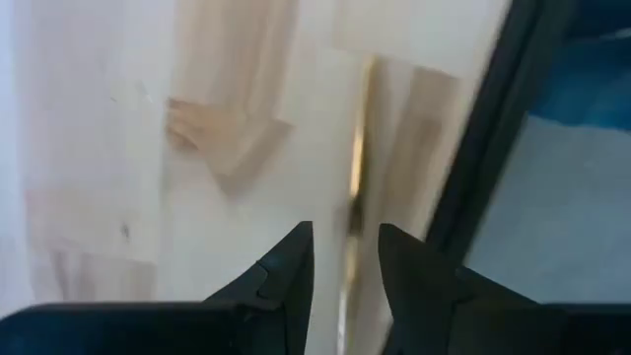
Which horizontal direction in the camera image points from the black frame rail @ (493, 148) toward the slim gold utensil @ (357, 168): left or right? left
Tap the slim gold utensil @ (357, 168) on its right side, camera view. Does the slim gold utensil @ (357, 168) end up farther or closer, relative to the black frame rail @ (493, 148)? farther
